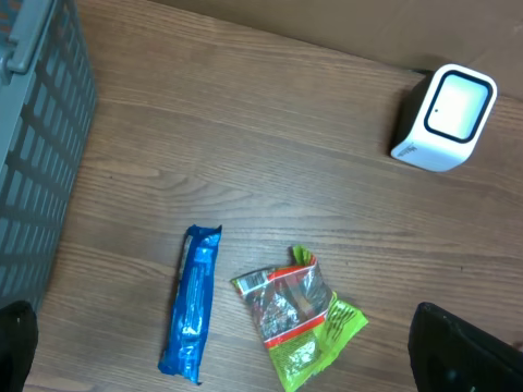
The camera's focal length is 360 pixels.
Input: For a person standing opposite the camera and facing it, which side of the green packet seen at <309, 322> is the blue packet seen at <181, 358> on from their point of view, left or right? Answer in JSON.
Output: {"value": "right"}
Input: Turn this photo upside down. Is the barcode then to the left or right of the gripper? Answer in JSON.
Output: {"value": "left"}
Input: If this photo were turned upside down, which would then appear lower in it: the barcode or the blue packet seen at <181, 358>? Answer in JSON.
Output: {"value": "the barcode"}
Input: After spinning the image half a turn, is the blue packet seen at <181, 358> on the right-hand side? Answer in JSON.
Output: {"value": "yes"}
